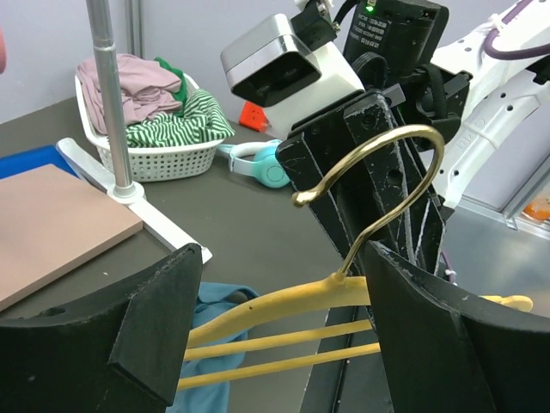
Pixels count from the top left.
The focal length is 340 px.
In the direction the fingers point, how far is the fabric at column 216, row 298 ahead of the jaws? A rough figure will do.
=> About 10 centimeters
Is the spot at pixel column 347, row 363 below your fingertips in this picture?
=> Yes
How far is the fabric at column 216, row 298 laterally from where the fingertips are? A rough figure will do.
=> Left 8 centimeters
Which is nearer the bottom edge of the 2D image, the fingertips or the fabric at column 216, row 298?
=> The fabric at column 216, row 298
